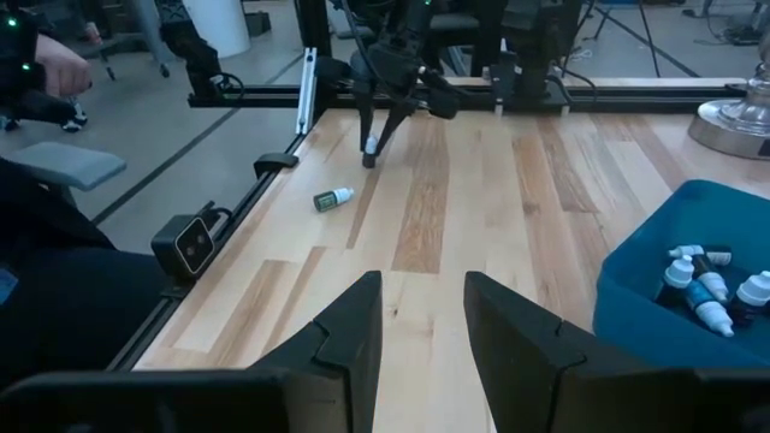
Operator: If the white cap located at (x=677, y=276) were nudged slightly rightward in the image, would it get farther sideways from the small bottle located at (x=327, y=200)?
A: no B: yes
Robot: B
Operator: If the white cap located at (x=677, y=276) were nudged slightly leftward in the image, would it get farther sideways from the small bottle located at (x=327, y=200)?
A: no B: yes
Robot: A
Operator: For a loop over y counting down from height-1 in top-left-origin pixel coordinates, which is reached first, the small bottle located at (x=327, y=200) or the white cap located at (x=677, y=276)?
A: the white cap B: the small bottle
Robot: A
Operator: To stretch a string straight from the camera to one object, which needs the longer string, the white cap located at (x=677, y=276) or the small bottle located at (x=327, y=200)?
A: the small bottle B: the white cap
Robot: A
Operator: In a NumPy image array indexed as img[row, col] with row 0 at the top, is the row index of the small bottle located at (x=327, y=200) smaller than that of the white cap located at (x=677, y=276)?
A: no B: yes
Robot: B
